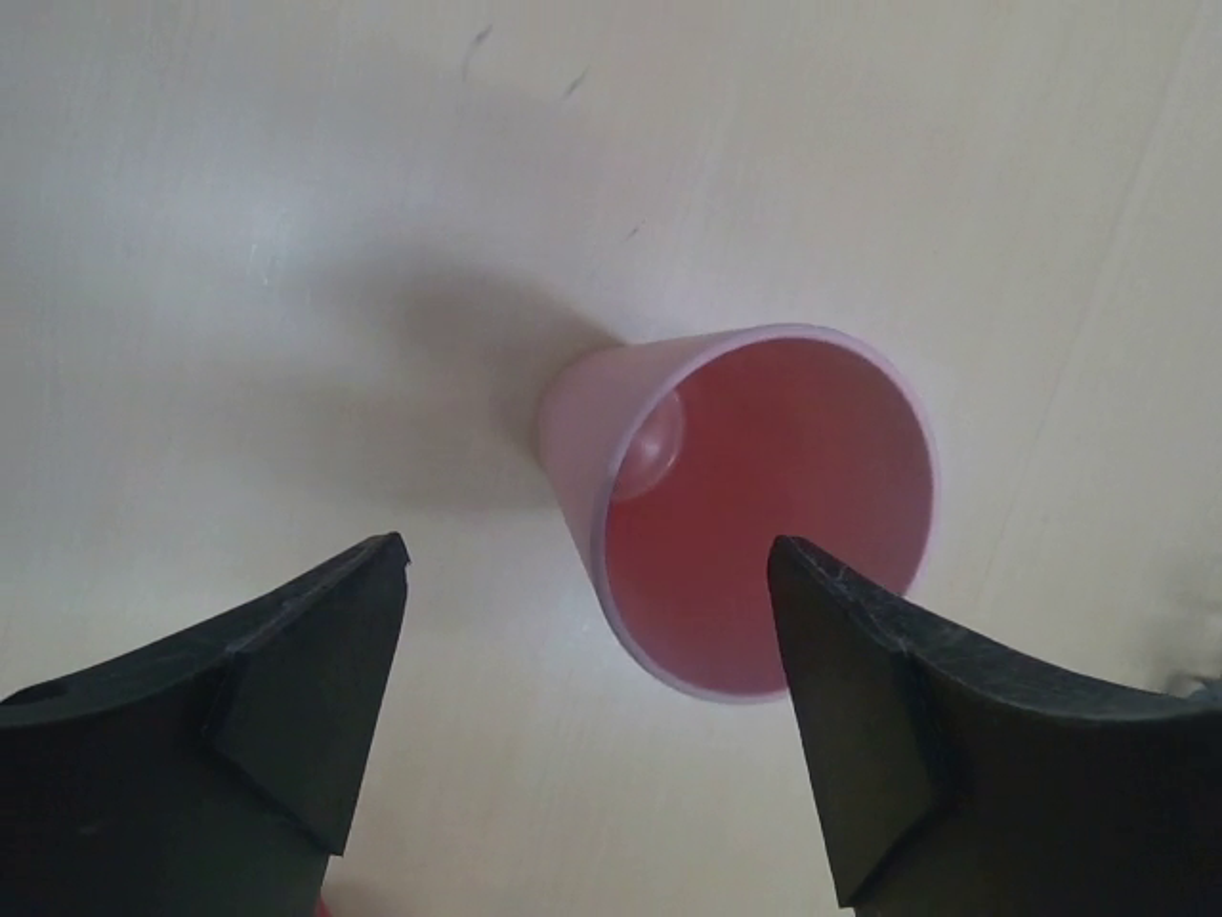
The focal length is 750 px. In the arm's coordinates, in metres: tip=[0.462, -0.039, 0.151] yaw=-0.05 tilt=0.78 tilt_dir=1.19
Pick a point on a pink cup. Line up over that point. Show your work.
Pink cup: at (690, 449)
Where the gripper would land: (579, 543)
Gap right in the picture ~ 0.075 m
Gap up in the picture ~ 0.001 m
Picture right, in the arm's axes = (cos(yaw), sin(yaw)) = (cos(-0.05), sin(-0.05)) = (0.999, -0.050)
Picture up, in the arm's axes = (-sin(yaw), cos(yaw)) = (0.050, 0.999)
Move = gap right * picture right + gap up * picture up = 0.075 * (0.999, -0.050) + 0.001 * (0.050, 0.999) = (0.075, -0.003) m
Goal = tip + move = (0.462, -0.039) + (0.075, -0.003) = (0.537, -0.042) m
Distance to move = sqrt(0.075**2 + (-0.003)**2) = 0.075 m
Lined up already (within 0.02 m)? 0.075 >= 0.02, so no
